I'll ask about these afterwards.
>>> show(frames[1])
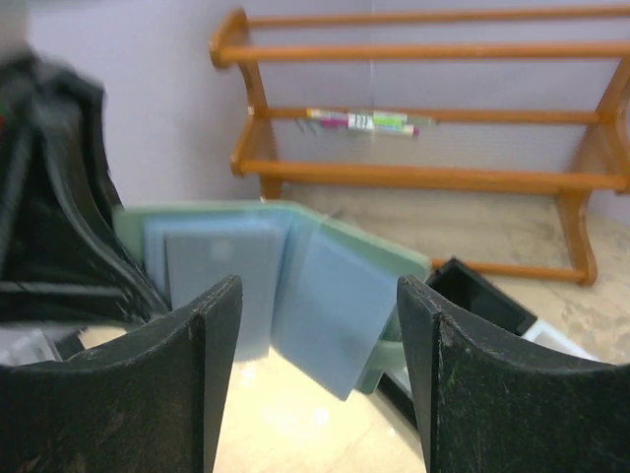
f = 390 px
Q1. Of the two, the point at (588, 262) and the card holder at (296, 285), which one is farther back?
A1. The point at (588, 262)

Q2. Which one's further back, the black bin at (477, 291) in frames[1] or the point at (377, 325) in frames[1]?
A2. The black bin at (477, 291) in frames[1]

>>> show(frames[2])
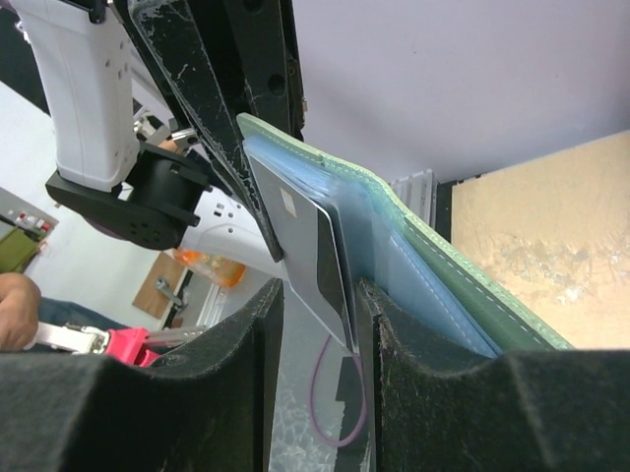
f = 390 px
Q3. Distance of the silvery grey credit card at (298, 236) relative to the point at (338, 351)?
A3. 19.1 inches

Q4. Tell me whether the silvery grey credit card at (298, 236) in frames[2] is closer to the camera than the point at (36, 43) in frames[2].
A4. Yes

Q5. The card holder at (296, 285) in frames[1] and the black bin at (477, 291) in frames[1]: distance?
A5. 13.5 inches

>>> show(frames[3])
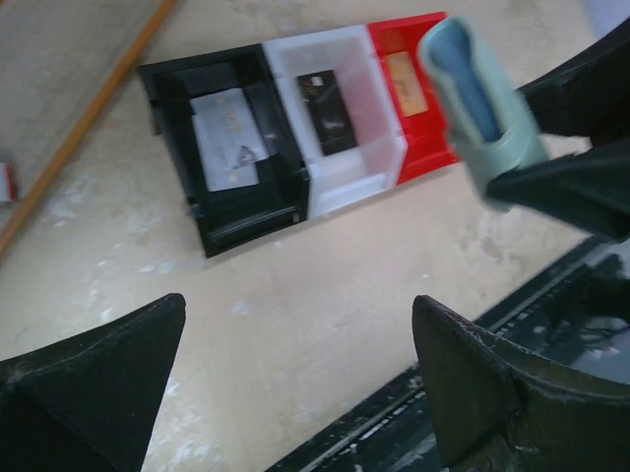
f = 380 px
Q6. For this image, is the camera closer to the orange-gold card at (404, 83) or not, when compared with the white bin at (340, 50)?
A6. No

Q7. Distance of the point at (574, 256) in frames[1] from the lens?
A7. 21.5 inches

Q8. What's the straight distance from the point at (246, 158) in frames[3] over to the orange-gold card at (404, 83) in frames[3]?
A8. 9.7 inches

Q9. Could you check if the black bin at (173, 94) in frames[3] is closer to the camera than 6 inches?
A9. No

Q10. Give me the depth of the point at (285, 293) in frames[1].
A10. 8.4 inches

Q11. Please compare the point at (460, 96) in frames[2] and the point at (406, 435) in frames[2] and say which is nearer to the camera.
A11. The point at (406, 435) in frames[2]

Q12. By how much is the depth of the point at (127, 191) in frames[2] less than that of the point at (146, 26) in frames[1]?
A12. 2.7 inches

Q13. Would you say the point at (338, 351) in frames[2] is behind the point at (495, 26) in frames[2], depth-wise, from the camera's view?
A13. Yes

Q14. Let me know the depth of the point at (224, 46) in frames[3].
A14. 17.2 inches

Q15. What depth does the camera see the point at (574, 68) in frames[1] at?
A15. 20.0 inches

